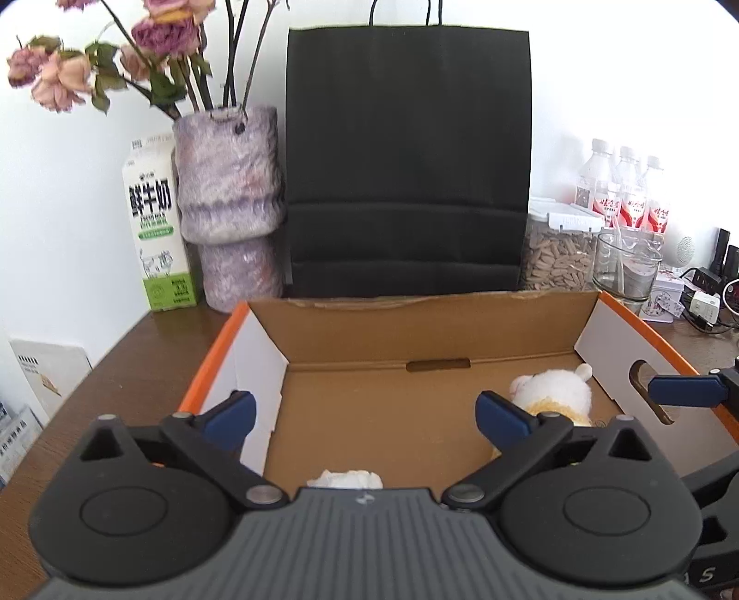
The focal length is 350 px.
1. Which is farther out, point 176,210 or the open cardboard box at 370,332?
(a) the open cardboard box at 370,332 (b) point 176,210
(b)
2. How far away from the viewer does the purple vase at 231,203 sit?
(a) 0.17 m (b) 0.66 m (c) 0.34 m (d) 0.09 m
(c)
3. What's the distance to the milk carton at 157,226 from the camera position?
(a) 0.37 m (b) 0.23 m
(a)
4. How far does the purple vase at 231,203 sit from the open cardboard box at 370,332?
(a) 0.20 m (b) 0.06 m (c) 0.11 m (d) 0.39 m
(a)
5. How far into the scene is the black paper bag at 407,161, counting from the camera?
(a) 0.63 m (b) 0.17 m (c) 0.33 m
(c)
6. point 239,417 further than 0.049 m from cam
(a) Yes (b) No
(a)
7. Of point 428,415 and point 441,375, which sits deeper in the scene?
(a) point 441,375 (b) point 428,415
(a)
